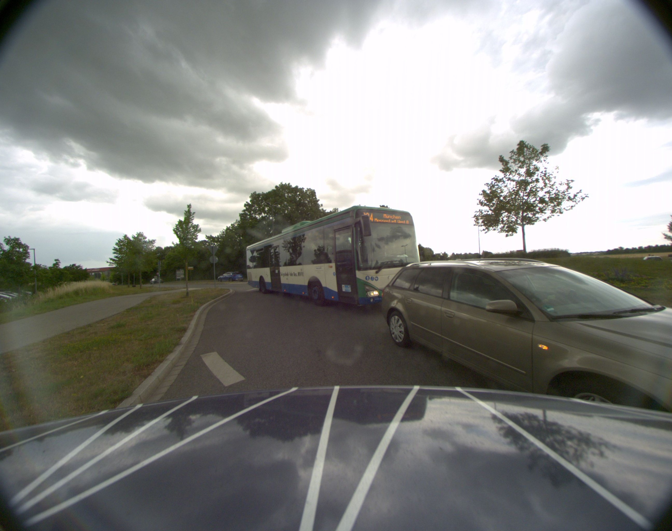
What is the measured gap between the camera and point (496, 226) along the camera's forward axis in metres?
18.3

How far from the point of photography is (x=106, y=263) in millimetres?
28197

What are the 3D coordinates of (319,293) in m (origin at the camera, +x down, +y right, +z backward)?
(0.87, -0.63, -8.11)

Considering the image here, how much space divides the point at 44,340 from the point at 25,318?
20.5 feet

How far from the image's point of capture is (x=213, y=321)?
24.7 feet

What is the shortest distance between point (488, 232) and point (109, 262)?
40.0 metres

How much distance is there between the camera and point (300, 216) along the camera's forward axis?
37471 mm

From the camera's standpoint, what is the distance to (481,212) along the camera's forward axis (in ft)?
58.9

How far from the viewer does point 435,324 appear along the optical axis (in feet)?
9.94

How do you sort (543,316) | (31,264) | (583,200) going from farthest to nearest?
(31,264) > (583,200) > (543,316)

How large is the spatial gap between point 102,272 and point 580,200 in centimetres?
9426

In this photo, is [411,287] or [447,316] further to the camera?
[411,287]

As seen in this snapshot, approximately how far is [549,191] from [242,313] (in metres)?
19.0

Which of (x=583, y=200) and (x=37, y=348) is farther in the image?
(x=583, y=200)

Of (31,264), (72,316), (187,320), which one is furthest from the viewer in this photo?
(31,264)

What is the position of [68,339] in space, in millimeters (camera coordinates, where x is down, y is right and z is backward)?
(1734, -6600, -5794)

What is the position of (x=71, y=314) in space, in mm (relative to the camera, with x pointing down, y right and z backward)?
(1968, -11374, -10092)

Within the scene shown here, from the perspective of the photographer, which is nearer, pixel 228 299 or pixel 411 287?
pixel 411 287

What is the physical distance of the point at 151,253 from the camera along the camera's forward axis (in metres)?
25.1

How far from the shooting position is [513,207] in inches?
589

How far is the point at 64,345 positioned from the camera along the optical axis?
5.39 metres

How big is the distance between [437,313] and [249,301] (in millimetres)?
10116

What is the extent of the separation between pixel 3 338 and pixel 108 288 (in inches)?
636
